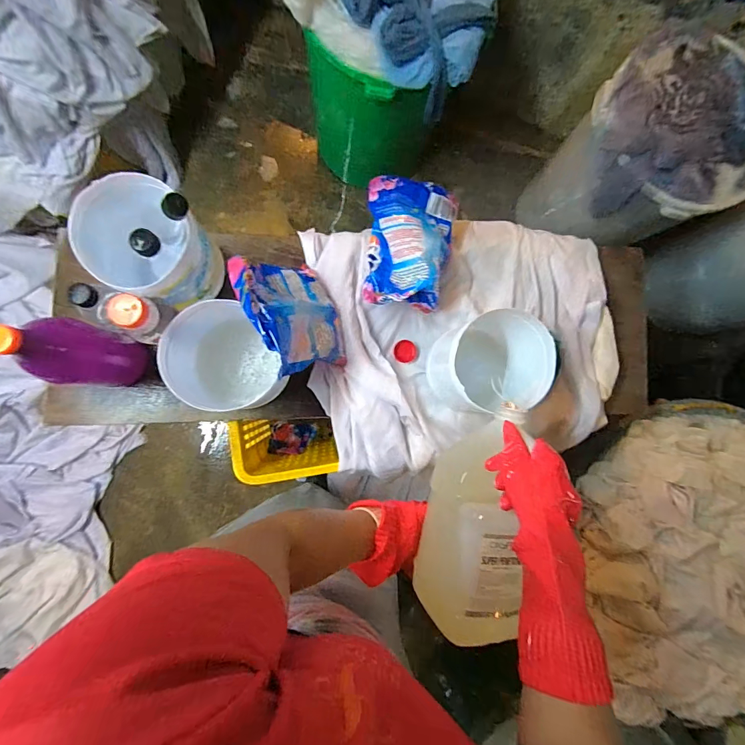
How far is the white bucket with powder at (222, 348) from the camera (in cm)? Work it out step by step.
Endpoints: (156, 362), (281, 362)
Physical size ~ 19.2 cm
Apparent size = 281 - 156 = 125 px
Focal length ~ 380 px
Depth = focal length * physical size / apparent size = 380 * 19.2 / 125 = 58.4 cm
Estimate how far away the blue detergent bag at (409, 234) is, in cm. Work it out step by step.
Endpoints: (411, 179), (411, 304)
Physical size ~ 21.0 cm
Apparent size = 304 - 179 = 125 px
Depth = focal length * physical size / apparent size = 380 * 21.0 / 125 = 63.8 cm
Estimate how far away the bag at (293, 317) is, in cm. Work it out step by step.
Endpoints: (237, 256), (299, 372)
Physical size ~ 19.7 cm
Apparent size = sqrt((299 - 237)**2 + (372 - 256)**2) = 132 px
Depth = focal length * physical size / apparent size = 380 * 19.7 / 132 = 56.7 cm
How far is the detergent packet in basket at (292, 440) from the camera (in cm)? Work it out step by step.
Endpoints: (269, 437), (315, 437)
Physical size ~ 10.7 cm
Apparent size = 315 - 269 = 46 px
Depth = focal length * physical size / apparent size = 380 * 10.7 / 46 = 88.4 cm
